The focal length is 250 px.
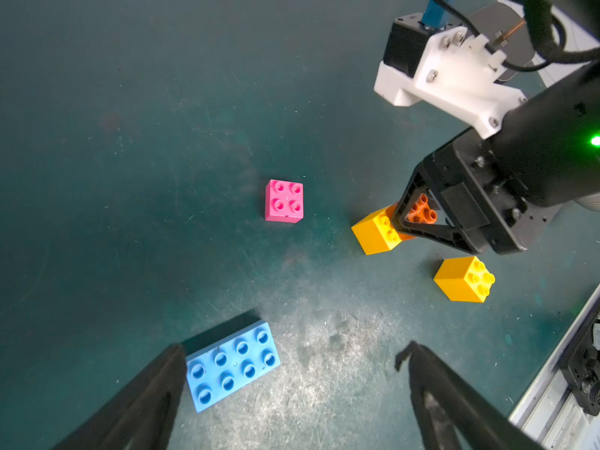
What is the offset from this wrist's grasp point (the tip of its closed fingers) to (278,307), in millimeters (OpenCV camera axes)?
(-18, 18, 122)

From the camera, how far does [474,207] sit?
144mm

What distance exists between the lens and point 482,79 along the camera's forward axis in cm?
14.9

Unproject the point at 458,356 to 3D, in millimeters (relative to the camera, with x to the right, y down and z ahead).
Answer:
(170, 132, 276)

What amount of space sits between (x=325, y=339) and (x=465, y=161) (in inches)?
6.67

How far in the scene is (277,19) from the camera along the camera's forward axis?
28.7 centimetres

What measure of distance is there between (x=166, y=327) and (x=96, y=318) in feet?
0.147

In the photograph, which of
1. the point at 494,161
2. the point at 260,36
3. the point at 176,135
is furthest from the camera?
the point at 260,36

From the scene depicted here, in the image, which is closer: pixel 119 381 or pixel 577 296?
pixel 119 381

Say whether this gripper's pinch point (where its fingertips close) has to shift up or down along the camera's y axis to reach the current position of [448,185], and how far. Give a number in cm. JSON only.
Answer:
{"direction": "up", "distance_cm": 7.2}

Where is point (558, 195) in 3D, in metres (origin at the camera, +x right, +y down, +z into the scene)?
(0.130, -0.014, 0.128)

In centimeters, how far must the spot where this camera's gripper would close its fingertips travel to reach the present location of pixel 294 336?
12.9

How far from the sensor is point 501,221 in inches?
5.30

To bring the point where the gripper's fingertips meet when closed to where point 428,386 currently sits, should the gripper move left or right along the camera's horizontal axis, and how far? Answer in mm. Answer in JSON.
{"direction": "right", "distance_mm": 44}

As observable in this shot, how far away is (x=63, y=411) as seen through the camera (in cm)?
15.7

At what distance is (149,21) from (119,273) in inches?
8.63

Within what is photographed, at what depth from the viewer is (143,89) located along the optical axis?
0.217 meters

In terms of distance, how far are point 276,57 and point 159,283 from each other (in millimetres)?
243

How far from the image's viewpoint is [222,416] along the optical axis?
18.9cm

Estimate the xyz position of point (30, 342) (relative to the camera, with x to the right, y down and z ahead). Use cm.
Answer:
(-17.0, 7.0, 15.8)

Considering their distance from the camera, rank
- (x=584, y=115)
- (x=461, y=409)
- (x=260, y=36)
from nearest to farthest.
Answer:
(x=461, y=409) → (x=584, y=115) → (x=260, y=36)

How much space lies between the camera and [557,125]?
0.120 metres

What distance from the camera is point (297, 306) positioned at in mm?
224

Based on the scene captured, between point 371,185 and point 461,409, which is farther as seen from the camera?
point 371,185

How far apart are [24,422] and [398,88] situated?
297 millimetres

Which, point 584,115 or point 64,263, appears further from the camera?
point 64,263

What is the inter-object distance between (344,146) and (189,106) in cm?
16.0
